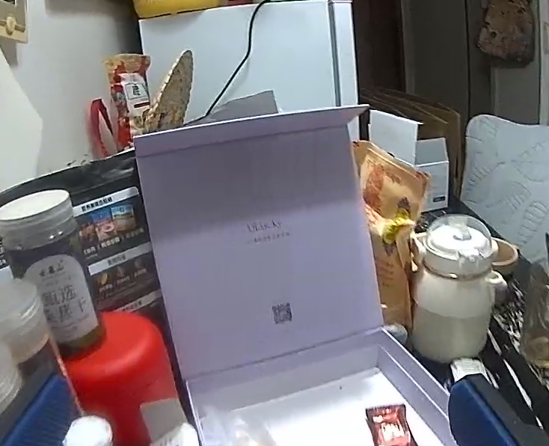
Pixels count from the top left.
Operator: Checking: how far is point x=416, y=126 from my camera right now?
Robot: about 33.8 inches
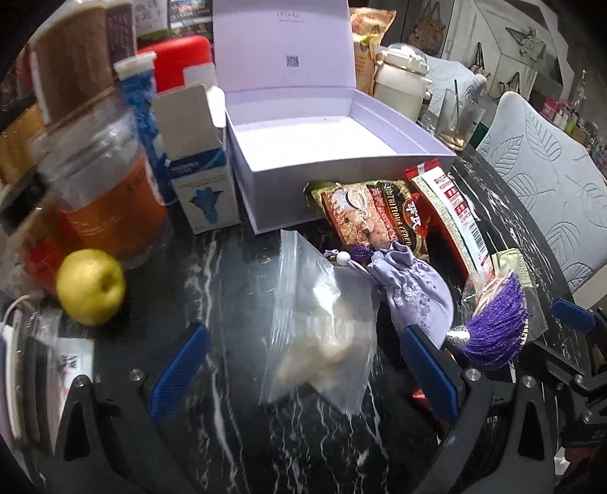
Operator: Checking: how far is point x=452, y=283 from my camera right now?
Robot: about 6.7 inches
